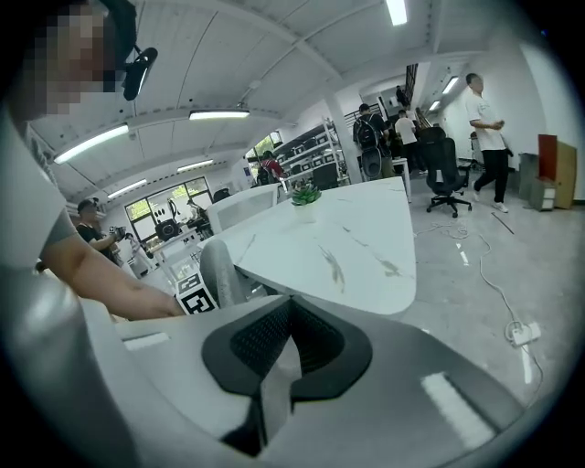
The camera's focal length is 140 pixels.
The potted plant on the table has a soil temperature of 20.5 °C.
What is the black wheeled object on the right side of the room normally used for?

It is normally used for sitting, typically at a desk.

How much farther off is the surface at (x=239, y=120) than the surface at (x=269, y=194)? Measure in inches.

around 81.7 inches

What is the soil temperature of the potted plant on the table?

20.5 °C

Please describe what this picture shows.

A wide-angle view shows a bright indoor workspace with a white table bearing a small potted plant, several people in the background, and part of a gripper in the foreground.

Depth to the surface at (x=305, y=293), please. Measure in inches.

around 4.9 inches

Can you tell how far the surface at (x=382, y=218) is from the camera? Measure in inches.

around 8.5 inches

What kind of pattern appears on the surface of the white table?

Grey marble-like veining

Estimate depth: the small potted plant at pixel (x=304, y=194). Measure in inches.

around 11.8 inches

